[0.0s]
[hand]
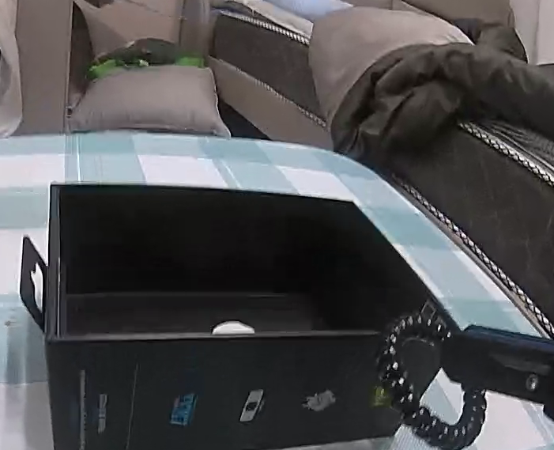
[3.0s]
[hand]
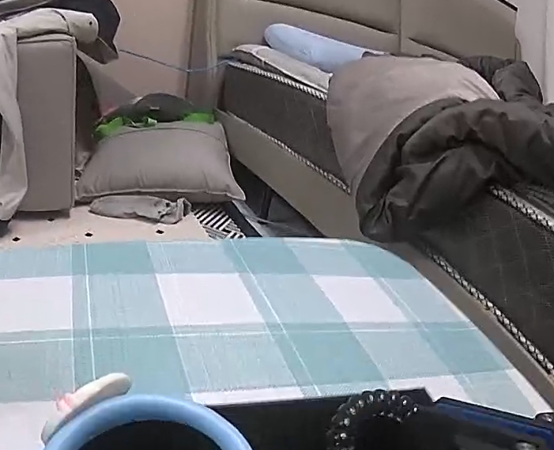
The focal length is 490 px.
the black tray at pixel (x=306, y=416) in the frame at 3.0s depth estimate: 0.201 metres
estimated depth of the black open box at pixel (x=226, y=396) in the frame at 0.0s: 0.174 metres
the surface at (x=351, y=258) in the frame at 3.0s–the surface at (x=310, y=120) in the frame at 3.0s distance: 0.791 metres
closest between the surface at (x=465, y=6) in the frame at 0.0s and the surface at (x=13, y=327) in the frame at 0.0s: the surface at (x=13, y=327) in the frame at 0.0s
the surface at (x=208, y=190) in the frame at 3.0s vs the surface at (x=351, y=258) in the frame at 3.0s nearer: the surface at (x=351, y=258) in the frame at 3.0s
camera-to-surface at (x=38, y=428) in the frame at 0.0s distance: 0.177 metres
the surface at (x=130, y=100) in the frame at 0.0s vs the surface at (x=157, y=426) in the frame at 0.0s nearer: the surface at (x=157, y=426) in the frame at 0.0s
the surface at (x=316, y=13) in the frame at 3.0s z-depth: 1.877 metres
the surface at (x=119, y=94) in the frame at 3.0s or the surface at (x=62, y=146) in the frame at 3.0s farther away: the surface at (x=119, y=94) in the frame at 3.0s
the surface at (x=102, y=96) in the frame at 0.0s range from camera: 1.426 metres
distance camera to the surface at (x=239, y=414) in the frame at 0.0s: 0.183 metres
